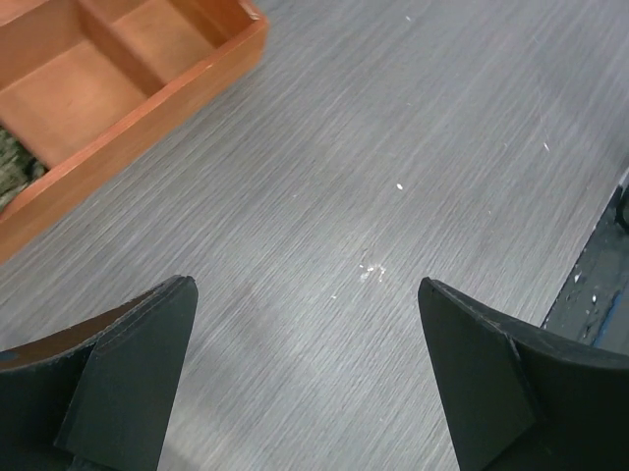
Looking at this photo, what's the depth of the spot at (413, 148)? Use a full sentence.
From the lens, the spot at (413, 148) is about 349 millimeters away.
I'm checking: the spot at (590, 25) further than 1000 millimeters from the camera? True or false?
False
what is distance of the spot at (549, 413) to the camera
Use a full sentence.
The z-distance from the camera to the spot at (549, 413) is 68 millimeters.
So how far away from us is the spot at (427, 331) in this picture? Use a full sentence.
The distance between the camera and the spot at (427, 331) comes out to 139 millimeters.
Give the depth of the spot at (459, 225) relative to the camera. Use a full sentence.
Measured from the camera, the spot at (459, 225) is 351 millimeters away.
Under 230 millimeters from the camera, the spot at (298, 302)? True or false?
False
